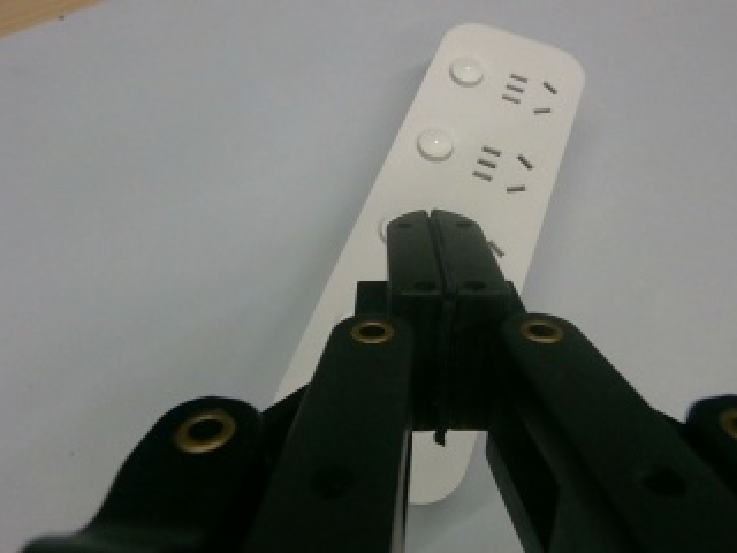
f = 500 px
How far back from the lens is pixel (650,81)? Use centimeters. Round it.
Depth: 26 centimeters.
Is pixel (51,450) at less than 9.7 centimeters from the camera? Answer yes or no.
No.
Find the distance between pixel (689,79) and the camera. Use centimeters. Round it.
Roughly 27 centimeters.
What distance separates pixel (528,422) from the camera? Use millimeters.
The camera is 67 millimeters from pixel (528,422).
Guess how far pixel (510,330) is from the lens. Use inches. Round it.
Estimated at 3 inches.
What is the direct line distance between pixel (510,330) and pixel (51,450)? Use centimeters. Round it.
I'd say 19 centimeters.
